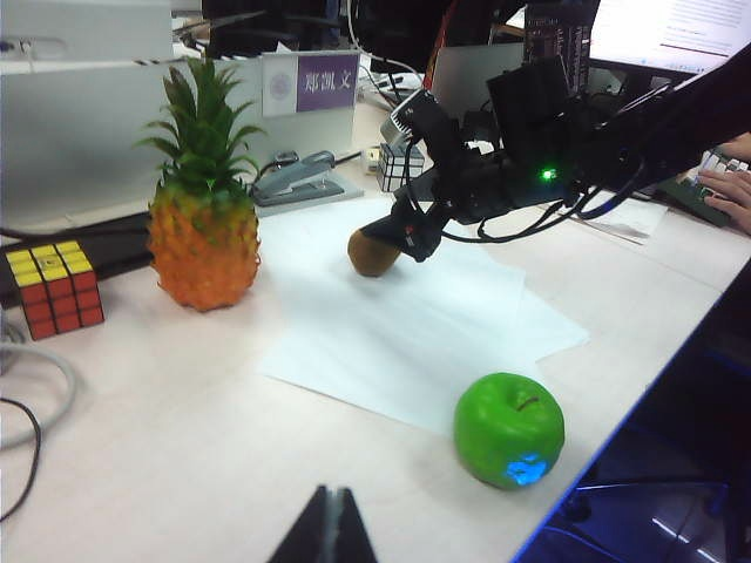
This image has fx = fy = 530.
The real-world width of the green apple seen at x=507, y=428 is close to 0.078 meters.
Of the pineapple seen at x=202, y=235 and the brown kiwi seen at x=370, y=253, the one sitting further away is the brown kiwi.
The camera is separated from the green apple seen at x=507, y=428 by 0.363 meters.
The range from the camera to the stapler seen at x=299, y=176 is 0.730 meters.
